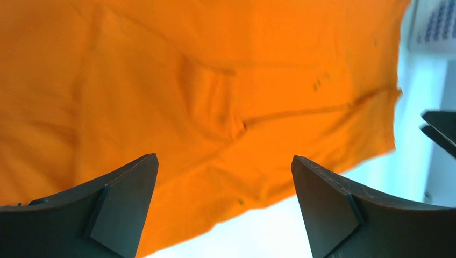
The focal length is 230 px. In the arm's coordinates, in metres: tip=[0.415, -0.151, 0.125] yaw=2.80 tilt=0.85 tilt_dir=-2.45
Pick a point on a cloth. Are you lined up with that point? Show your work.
Cloth: pixel (228, 85)
Going straight down, the gripper lands at: (170, 131)
Gap right in the picture ≈ 0.070 m
Gap up in the picture ≈ 0.048 m
Picture right, in the arm's axes = (cos(yaw), sin(yaw)) = (cos(2.80), sin(2.80)) = (-0.942, 0.335)
Picture up, in the arm's axes = (-sin(yaw), cos(yaw)) = (-0.335, -0.942)
Move = gap right * picture right + gap up * picture up = 0.070 * (-0.942, 0.335) + 0.048 * (-0.335, -0.942) = (-0.082, -0.022) m
Target = tip + move = (0.415, -0.151) + (-0.082, -0.022) = (0.333, -0.173) m
Length of the move = sqrt((-0.082)^2 + (-0.022)^2) = 0.085 m
Lined up (within 0.02 m)? 0.085 >= 0.02, so no
